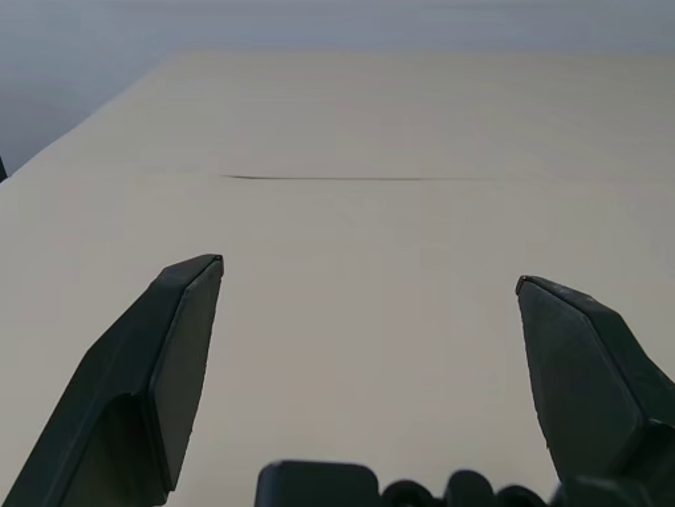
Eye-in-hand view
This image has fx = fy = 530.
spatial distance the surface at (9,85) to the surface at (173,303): 107 cm.
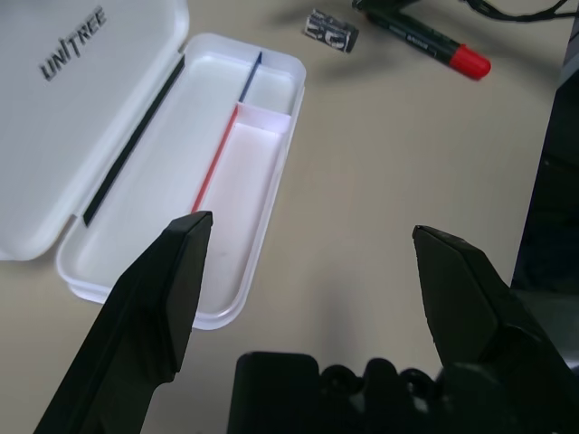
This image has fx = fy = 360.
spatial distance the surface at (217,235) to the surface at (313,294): 6 cm.
